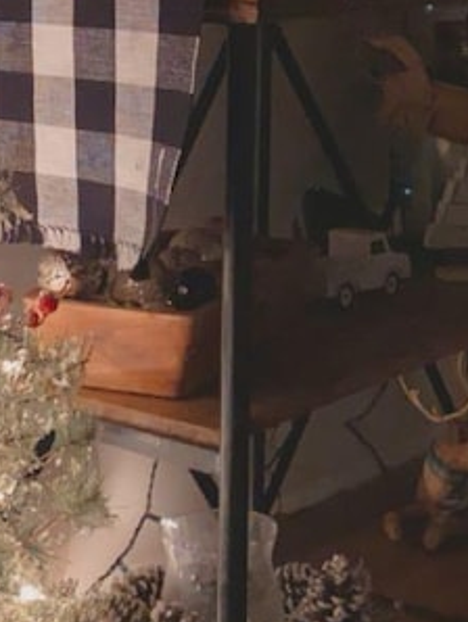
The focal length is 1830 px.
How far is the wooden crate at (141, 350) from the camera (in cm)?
192.0
